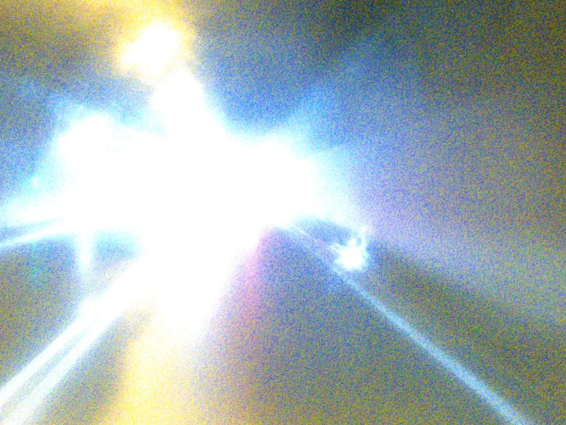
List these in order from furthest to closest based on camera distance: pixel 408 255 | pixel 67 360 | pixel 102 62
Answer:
pixel 102 62, pixel 408 255, pixel 67 360

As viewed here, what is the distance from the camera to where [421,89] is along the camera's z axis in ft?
51.0

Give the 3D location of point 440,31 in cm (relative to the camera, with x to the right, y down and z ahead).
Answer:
(251, -275, 1359)

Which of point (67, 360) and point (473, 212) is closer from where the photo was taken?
point (67, 360)

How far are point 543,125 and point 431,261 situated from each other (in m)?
5.23

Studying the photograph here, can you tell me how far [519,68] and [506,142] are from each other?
38.9 inches

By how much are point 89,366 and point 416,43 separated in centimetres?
1009

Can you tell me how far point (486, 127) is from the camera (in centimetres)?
1235

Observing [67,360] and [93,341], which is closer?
[67,360]

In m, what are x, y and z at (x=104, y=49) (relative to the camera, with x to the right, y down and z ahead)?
(-5.29, -4.58, 24.94)

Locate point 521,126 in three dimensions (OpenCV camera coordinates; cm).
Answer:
(291, -100, 1051)

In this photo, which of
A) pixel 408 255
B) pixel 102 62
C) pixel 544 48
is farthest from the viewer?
pixel 102 62

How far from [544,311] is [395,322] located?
163cm

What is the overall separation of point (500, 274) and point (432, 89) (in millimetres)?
5123

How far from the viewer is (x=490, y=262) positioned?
11.8 metres

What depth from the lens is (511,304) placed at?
1030 centimetres

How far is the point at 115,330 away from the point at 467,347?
12.8 ft

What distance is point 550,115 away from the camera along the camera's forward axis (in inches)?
386

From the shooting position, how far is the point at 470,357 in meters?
7.81

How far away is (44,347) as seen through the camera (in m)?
7.69

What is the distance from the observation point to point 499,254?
37.1ft

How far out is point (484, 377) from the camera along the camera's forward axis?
23.6ft

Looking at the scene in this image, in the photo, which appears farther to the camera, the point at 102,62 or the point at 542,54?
the point at 102,62
